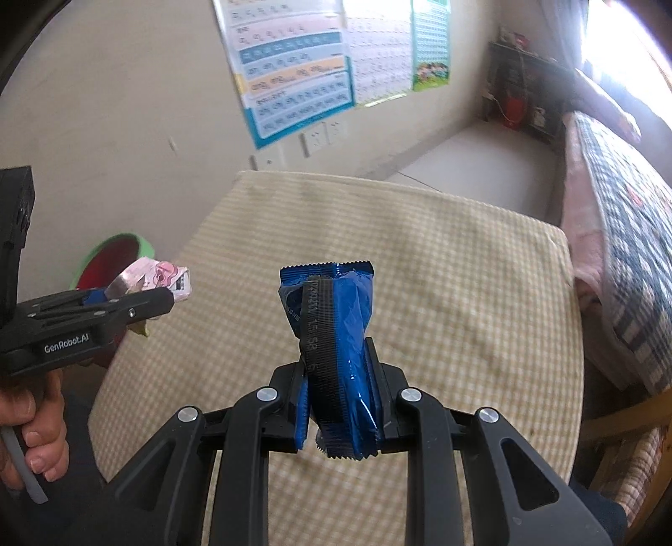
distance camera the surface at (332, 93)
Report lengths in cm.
roughly 63.4 cm

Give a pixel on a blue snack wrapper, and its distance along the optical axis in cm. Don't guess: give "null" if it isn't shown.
(331, 336), 9.6 cm

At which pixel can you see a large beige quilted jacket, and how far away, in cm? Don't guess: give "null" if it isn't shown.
null

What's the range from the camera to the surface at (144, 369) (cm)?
roughly 22.5 cm

